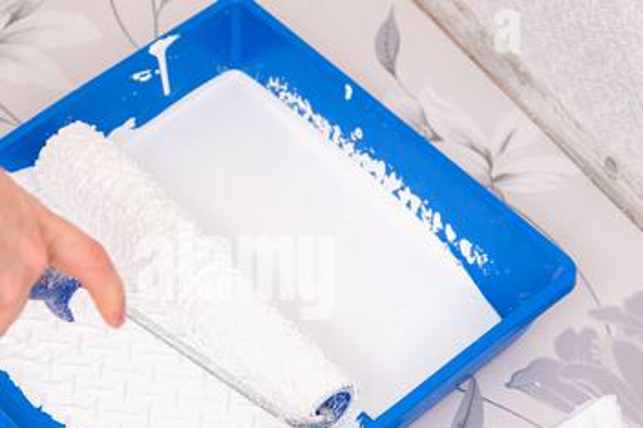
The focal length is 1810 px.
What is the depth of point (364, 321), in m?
1.080
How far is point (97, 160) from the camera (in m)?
1.076
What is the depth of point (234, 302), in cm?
102.6
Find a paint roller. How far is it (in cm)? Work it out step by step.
Location: (185, 284)
Endpoints: (42, 149), (331, 423)
Size in the image = √((331 - 42)² + (423 - 149)²) = 398 px
Real size ≈ 23.0 cm
Depth = focal length × real size / size in the image = 1810 × 23.0 / 398 = 104.6 cm
